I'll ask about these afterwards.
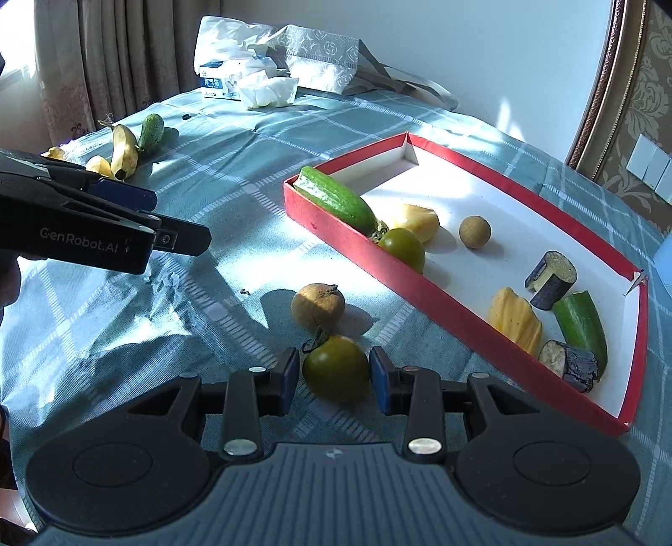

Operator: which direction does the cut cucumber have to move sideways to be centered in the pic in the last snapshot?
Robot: left
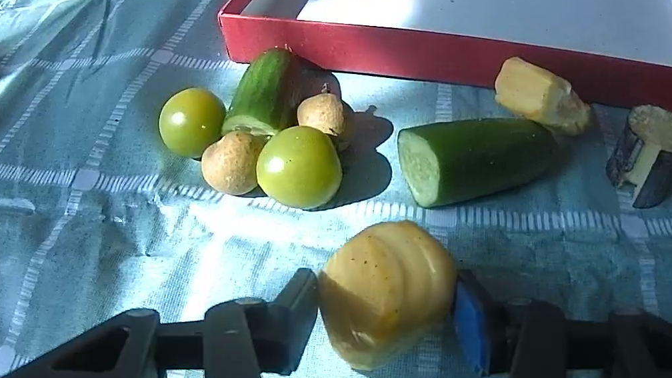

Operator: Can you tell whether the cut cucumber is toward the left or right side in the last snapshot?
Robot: right
